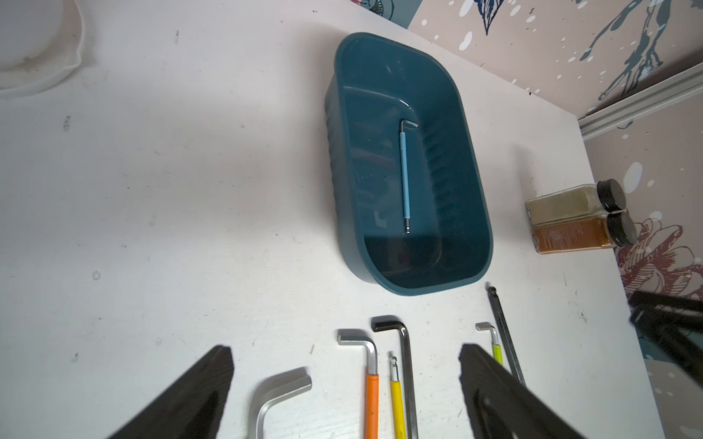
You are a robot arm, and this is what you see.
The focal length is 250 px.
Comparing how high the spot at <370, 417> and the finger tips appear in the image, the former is lower.
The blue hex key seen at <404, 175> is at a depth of 31.1 cm.
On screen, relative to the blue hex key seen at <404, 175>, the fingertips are lower.
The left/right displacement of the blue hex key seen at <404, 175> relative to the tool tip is 7.2 cm right.
